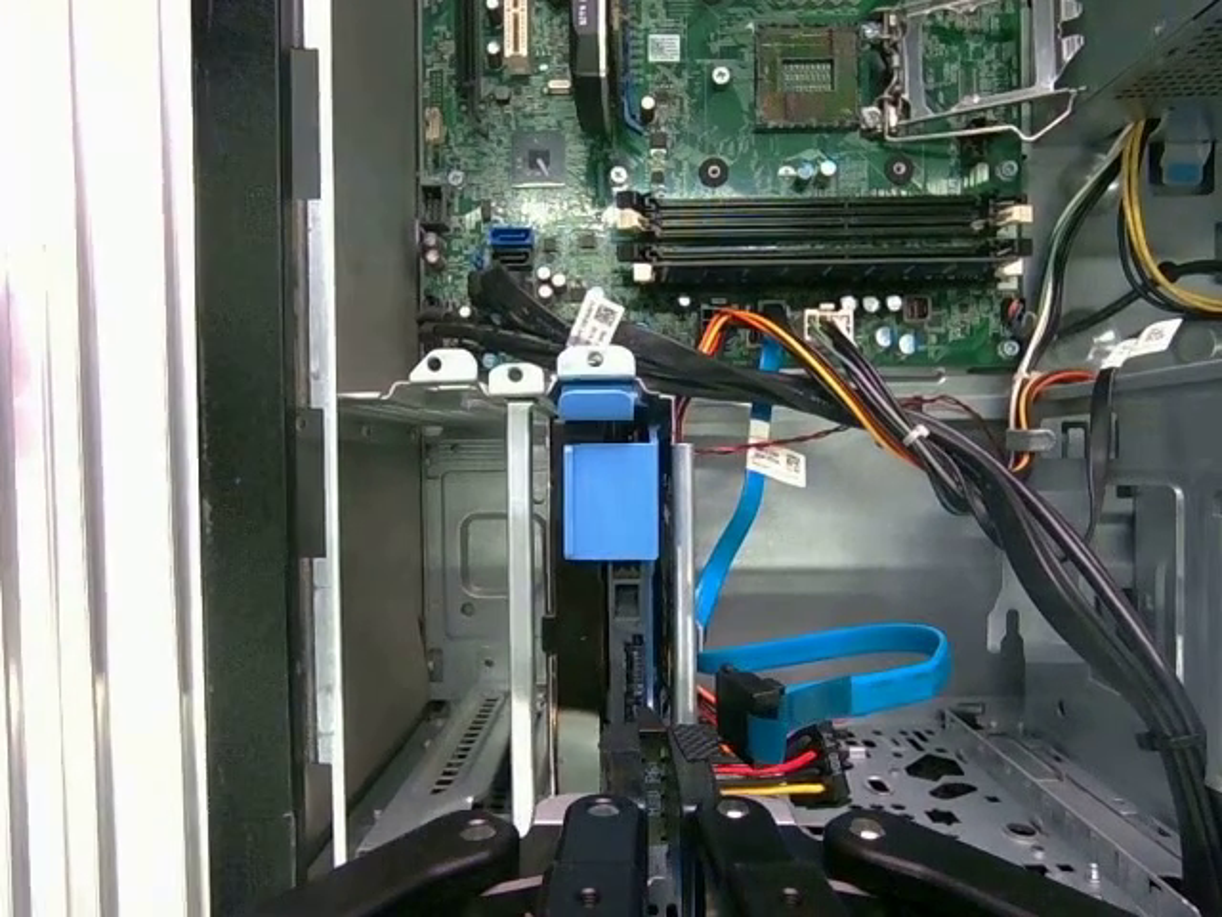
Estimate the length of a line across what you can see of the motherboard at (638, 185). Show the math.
Physical size: about 24.3 cm
Edge pixels: (422, 185), (1022, 185)
Size in the image = 1022 - 422 = 600 px
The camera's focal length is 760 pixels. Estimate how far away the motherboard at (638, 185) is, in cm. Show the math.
Distance from the camera = focal length * physical size / size in the image = 760 * 24.3 / 600 = 30.8 cm
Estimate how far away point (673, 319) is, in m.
0.30
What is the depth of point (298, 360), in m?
0.16
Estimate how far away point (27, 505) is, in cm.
33.9
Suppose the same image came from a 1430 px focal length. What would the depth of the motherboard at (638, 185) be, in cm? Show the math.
Distance from the camera = focal length * physical size / size in the image = 1430 * 24.3 / 600 = 57.9 cm
